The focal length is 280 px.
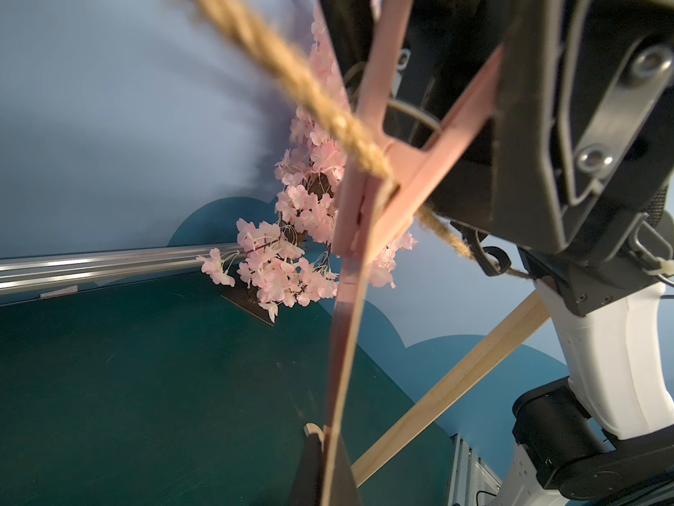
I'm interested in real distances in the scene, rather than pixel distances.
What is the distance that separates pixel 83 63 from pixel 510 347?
0.543m

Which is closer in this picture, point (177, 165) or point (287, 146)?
point (177, 165)

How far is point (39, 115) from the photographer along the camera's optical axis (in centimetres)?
29.9

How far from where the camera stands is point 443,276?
0.717 m

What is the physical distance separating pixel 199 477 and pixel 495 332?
1.348 ft

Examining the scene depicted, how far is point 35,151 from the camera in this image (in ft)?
1.033

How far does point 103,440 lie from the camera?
1.062ft

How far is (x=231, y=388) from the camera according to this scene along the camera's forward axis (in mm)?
472

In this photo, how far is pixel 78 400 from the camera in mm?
337

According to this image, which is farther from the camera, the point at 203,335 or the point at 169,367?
the point at 203,335

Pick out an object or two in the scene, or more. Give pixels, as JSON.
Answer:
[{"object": "pink clothespin", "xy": [365, 205]}, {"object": "twine", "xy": [318, 100]}]

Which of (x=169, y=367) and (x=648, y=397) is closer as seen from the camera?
(x=648, y=397)

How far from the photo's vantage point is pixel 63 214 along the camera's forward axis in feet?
1.233

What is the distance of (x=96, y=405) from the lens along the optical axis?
34.4 centimetres

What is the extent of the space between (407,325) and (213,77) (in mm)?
660

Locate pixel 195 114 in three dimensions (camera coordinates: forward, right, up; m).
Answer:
(0.422, -0.213, 0.191)

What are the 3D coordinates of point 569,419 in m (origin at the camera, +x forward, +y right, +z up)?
(0.308, 0.249, -0.168)

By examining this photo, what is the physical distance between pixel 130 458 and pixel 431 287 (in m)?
0.658
